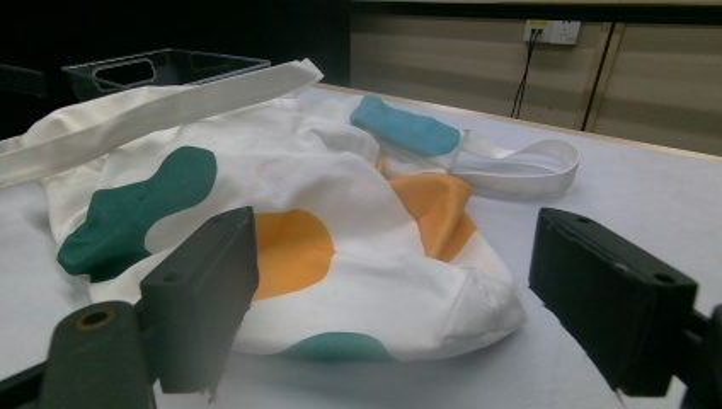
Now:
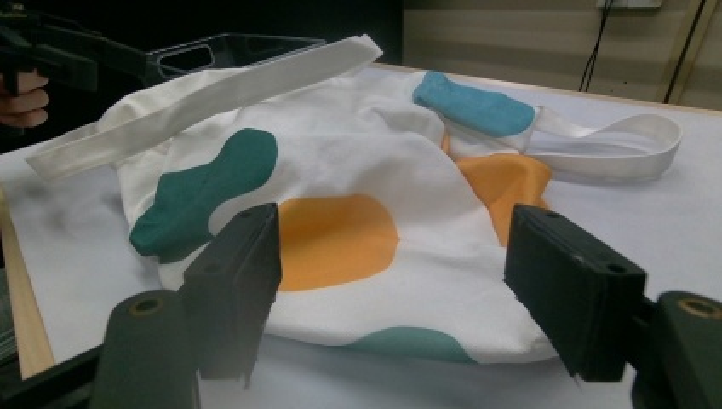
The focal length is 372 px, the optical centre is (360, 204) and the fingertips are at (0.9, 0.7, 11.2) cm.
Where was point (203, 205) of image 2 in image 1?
[139, 222]
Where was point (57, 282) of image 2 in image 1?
out of view
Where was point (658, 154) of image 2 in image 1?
[561, 173]
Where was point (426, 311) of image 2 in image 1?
[353, 316]
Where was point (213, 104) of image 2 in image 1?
[152, 121]
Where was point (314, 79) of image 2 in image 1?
[255, 99]
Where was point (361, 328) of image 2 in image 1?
[295, 335]
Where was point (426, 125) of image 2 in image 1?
[362, 145]
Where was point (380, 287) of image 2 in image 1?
[315, 297]
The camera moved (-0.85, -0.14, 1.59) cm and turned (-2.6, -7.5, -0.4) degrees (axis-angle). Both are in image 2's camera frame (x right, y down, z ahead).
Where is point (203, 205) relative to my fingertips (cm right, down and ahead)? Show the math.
Match in image 1: (139, 222)
Lens distortion: small
With the camera's turn undone = (139, 222) rotated by (2.6, 7.5, 0.4) degrees = (201, 203)
Parallax in x = 201 - 203 = -2 px, too small to triangulate
Depth by eye ≈ 22.0 cm
Right of the camera = (x - centre x) * depth / focal length = (203 - 360) * 22.0 / 372 = -9.3 cm
Down from the camera = (y - centre y) * depth / focal length = (205 - 204) * 22.0 / 372 = 0.1 cm
Offset = (right, down, depth) - fingertips = (-9.3, 0.1, 22.0) - (0.9, 0.7, 11.2) = (-10.2, -0.6, 10.8) cm
Would closing now pinch that exact spot? no
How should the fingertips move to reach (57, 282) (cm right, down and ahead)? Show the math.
Match in image 1: out of view, so can't triangulate
Depth by eye ≈ 25.4 cm
Right of the camera ≈ -21.0 cm
Down from the camera ≈ 5.4 cm
Offset = (right, down, depth) - fingertips = (-21.0, 5.4, 25.4) - (0.9, 0.7, 11.2) = (-21.9, 4.7, 14.2) cm
Would closing now pinch that exact spot? no
